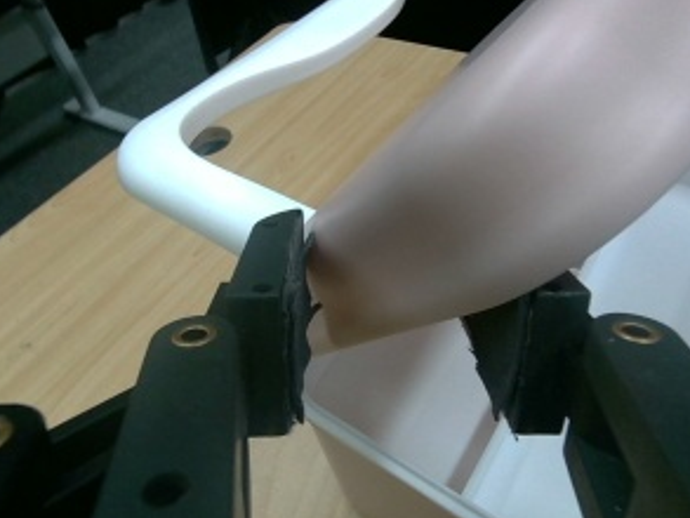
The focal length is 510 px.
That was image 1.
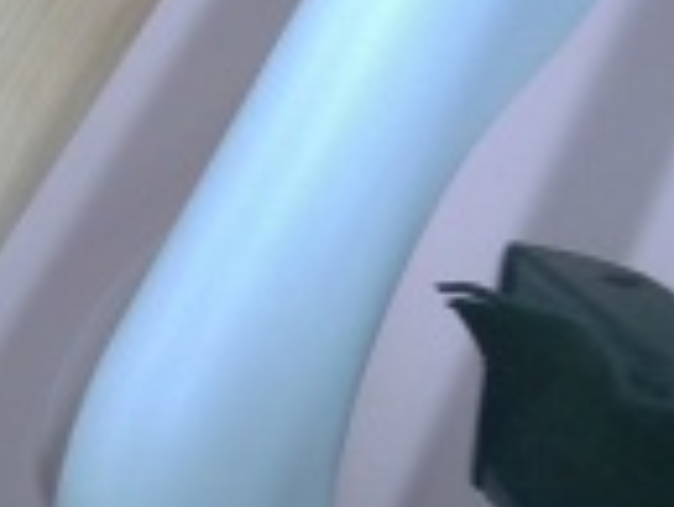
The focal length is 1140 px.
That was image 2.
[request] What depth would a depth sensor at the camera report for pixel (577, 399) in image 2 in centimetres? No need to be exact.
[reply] 9
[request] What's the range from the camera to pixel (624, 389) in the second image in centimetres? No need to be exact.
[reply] 9
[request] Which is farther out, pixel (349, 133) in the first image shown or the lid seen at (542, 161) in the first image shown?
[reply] pixel (349, 133) in the first image shown
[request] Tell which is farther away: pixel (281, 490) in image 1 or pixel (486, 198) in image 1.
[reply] pixel (281, 490) in image 1
